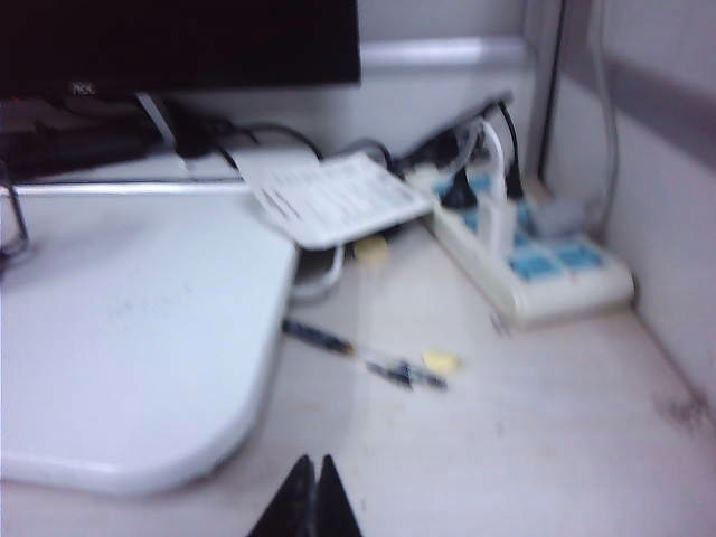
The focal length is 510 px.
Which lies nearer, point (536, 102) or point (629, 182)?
point (629, 182)

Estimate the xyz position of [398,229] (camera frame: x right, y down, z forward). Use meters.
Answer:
(0.036, -0.038, 0.526)

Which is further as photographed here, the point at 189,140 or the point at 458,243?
the point at 189,140

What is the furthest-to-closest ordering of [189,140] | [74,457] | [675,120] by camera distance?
[189,140]
[675,120]
[74,457]

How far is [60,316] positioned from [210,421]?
0.149 metres

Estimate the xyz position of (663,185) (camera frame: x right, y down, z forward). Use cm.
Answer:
(21.2, -5.8, 36.2)

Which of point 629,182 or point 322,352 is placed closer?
point 322,352

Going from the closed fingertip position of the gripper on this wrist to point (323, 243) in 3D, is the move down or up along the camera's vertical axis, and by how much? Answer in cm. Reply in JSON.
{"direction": "up", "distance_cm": 5.6}

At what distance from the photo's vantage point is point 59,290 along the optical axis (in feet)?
1.148

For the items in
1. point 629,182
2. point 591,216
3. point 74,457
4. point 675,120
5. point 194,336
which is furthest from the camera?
point 591,216

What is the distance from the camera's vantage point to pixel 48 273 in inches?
14.53

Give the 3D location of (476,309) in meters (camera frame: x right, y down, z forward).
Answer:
(0.090, 0.034, 0.409)

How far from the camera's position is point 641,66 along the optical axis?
0.391 m

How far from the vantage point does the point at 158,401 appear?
0.839 feet

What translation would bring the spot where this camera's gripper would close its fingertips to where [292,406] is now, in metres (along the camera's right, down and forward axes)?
(-0.037, 0.052, 0.230)

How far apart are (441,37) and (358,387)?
436 mm

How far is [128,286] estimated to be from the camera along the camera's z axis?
35.0 centimetres

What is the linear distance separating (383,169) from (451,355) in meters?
0.241

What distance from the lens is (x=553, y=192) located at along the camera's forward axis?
0.581 meters

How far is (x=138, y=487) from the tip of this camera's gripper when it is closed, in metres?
0.168

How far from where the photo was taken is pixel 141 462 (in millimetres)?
225

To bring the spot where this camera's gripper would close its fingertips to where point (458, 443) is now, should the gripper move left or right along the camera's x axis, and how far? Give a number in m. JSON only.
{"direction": "right", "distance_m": 0.064}

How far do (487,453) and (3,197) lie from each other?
0.505 meters

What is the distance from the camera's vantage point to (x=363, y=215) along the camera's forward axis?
0.442 m

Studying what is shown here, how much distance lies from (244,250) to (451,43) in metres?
0.363

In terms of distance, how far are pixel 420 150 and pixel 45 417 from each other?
46.3 cm

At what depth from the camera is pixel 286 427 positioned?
12.25 inches
